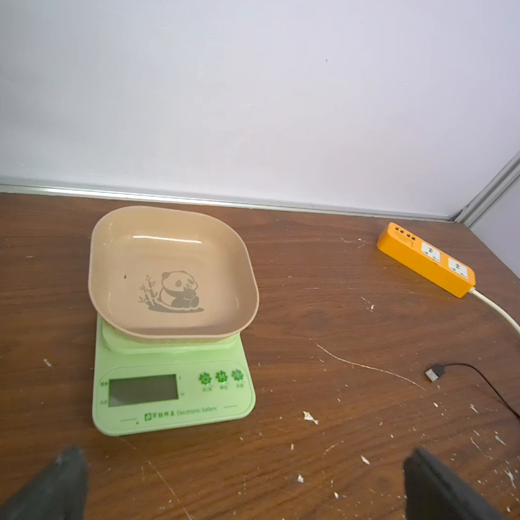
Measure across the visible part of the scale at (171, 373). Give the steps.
True span ~ 19.3 cm
Edge pixels: (171, 210), (177, 426)
Apparent span = sqrt((177 - 171)**2 + (426 - 210)**2) = 216 px
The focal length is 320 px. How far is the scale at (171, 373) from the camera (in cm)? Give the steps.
Depth = focal length * true span / apparent span = 320 * 19.3 / 216 = 28.6 cm
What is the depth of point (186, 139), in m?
0.441
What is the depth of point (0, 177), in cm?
39.0
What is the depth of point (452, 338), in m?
0.471
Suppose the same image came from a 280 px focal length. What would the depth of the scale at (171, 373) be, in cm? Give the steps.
Depth = focal length * true span / apparent span = 280 * 19.3 / 216 = 25.0 cm
